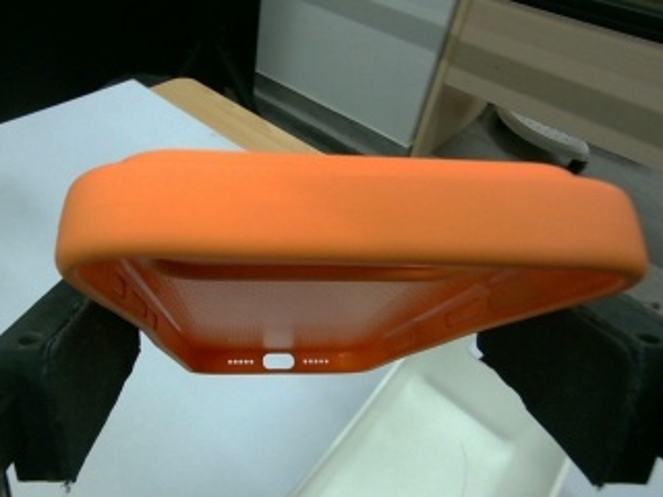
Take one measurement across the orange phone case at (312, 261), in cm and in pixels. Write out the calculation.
Actual size ≈ 6.4 cm
Edge pixels: (56, 261), (645, 261)
Size in pixels = 645 - 56 = 589 px
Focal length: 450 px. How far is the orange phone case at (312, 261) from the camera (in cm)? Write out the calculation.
Depth = focal length * actual size / size in pixels = 450 * 6.4 / 589 = 4.9 cm
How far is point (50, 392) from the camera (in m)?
0.066
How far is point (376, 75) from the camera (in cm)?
155.2
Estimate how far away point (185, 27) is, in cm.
142.1
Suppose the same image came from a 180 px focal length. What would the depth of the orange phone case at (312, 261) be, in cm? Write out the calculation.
Depth = focal length * actual size / size in pixels = 180 * 6.4 / 589 = 2.0 cm
